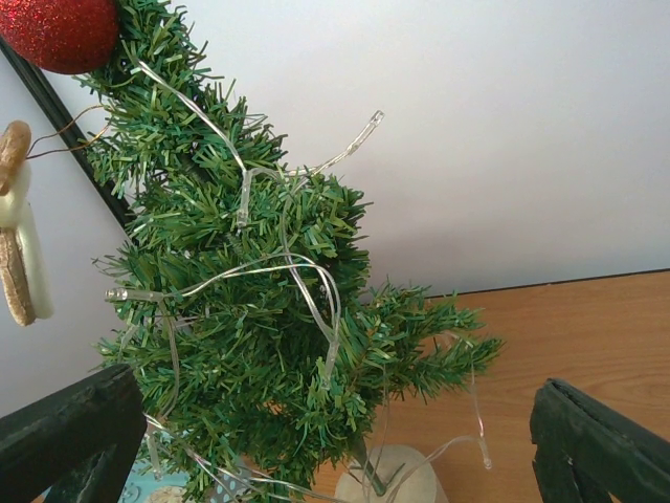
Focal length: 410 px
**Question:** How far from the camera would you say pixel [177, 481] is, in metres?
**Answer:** ~0.521 m

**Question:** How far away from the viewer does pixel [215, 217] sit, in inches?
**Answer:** ~9.3 in

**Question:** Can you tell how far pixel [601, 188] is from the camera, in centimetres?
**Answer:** ~50.7 cm

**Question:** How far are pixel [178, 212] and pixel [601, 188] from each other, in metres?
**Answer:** ~0.504 m

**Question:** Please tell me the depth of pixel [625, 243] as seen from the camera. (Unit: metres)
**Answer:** ~0.530 m

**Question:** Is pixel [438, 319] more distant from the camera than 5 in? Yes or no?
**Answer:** Yes

